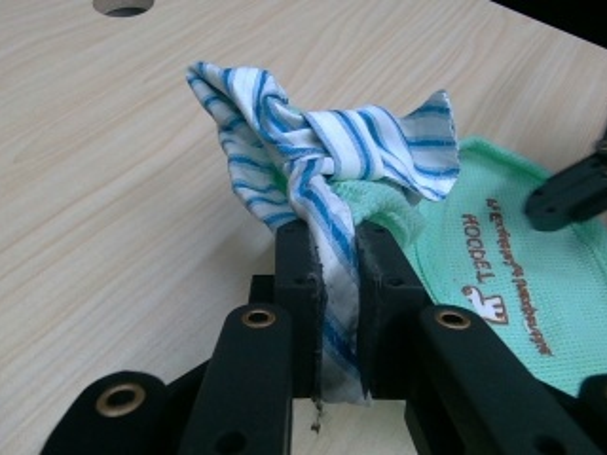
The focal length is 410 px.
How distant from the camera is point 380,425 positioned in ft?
0.586

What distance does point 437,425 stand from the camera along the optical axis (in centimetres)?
6.5

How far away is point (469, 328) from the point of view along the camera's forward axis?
69 millimetres

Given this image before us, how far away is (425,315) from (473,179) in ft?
0.709

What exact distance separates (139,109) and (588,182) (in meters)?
0.263

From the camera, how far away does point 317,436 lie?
6.83 inches

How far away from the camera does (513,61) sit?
1.153ft

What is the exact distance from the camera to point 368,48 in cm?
34.1

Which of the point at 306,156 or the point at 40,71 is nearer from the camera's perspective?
the point at 306,156

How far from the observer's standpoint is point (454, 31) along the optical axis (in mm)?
369

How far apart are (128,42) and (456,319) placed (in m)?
0.329

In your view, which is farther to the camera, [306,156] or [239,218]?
[239,218]

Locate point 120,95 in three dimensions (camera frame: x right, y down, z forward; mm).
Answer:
(-125, -90, 277)

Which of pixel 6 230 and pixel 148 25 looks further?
pixel 148 25

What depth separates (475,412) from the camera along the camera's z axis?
0.051 m

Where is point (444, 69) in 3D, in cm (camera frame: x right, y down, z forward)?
(11.4, -12.9, 33.5)

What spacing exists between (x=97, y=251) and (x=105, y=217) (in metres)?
0.022
